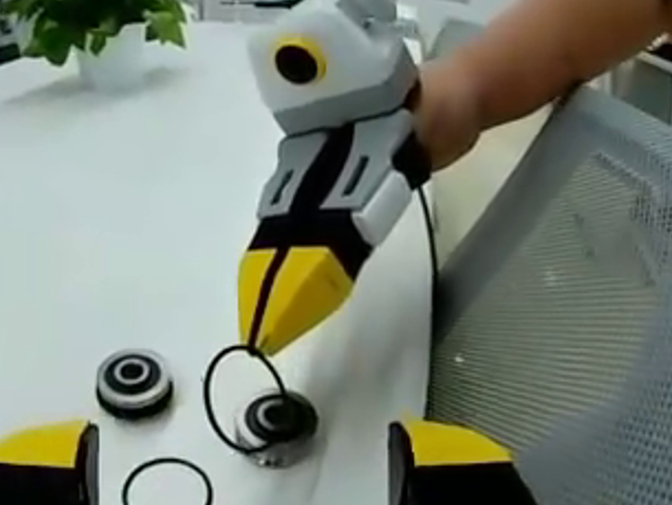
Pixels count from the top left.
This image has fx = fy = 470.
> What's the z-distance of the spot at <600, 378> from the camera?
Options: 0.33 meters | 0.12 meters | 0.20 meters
0.20 meters
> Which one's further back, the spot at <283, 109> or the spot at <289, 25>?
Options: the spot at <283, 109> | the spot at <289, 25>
the spot at <283, 109>
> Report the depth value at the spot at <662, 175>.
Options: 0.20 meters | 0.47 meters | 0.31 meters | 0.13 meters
0.20 meters
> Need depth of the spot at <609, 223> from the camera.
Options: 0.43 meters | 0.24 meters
0.24 meters
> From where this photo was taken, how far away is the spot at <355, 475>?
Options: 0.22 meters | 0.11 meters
0.22 meters
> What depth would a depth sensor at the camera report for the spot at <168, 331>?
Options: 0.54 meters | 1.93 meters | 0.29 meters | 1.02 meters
0.29 meters
